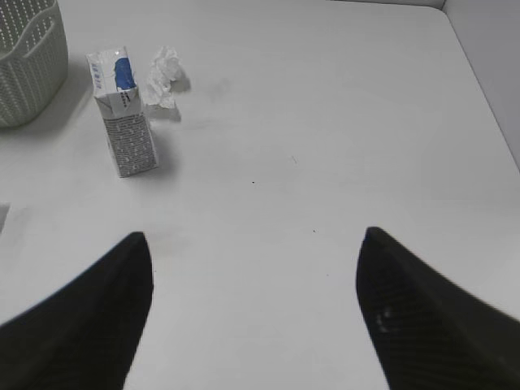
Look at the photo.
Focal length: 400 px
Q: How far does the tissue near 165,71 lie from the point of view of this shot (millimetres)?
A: 458
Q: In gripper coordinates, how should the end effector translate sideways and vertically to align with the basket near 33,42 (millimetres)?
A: 225 to the left / 31 up
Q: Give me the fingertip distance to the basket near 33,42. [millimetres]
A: 412
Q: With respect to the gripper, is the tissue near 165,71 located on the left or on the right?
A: left
